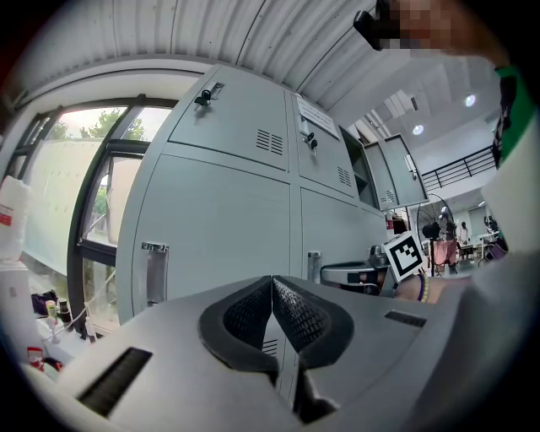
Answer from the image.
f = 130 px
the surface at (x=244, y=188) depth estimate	23 cm
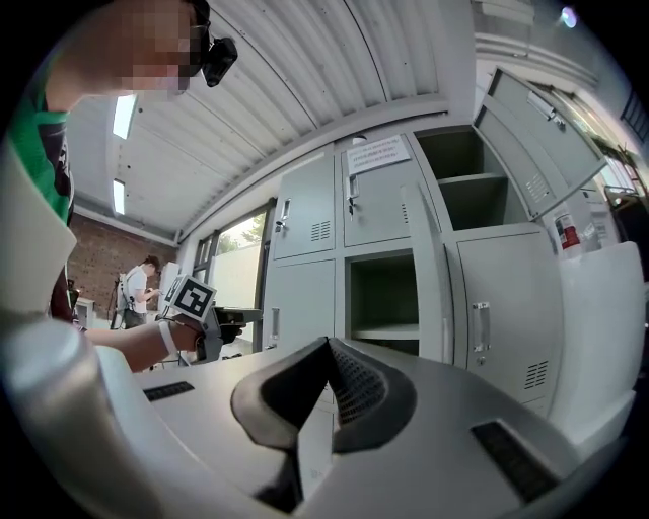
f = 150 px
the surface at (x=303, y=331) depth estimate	44 cm
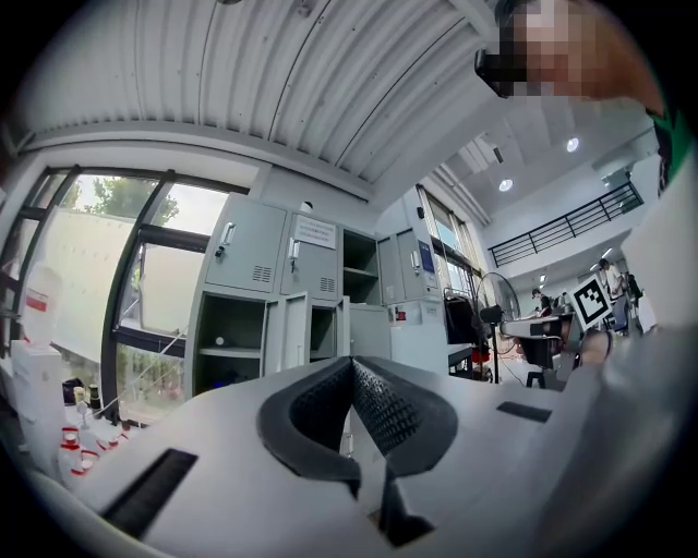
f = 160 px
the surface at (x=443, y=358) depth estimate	101 cm
